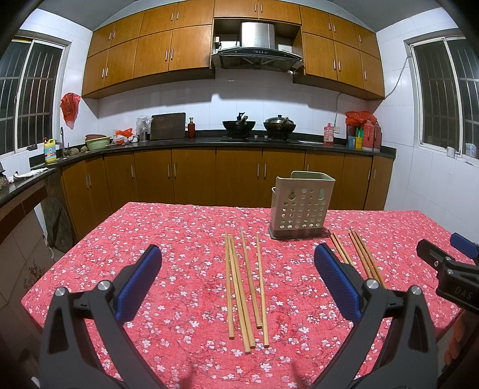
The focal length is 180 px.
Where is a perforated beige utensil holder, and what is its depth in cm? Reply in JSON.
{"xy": [300, 201], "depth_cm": 37.4}
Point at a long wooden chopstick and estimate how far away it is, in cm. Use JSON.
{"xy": [227, 245], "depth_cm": 37.8}
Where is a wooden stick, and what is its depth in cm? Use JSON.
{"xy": [245, 251], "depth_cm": 35.2}
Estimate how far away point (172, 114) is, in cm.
182.3
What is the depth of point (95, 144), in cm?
159.5
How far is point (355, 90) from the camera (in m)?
1.572
